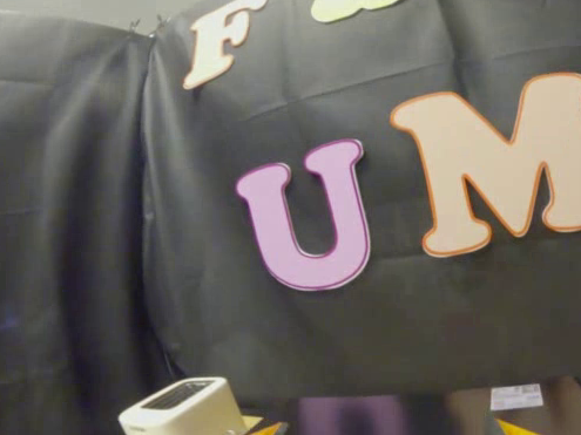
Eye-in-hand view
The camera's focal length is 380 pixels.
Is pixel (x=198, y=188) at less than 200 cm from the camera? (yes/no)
Yes.
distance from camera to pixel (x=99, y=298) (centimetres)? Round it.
Roughly 89 cm.
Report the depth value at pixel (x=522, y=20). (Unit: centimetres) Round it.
Roughly 55 cm.
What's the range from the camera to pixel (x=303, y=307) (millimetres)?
Roughly 771 mm.
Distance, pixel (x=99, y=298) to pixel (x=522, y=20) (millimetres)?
Roughly 1178 mm.
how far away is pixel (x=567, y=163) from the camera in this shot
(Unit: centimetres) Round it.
Roughly 51 cm.
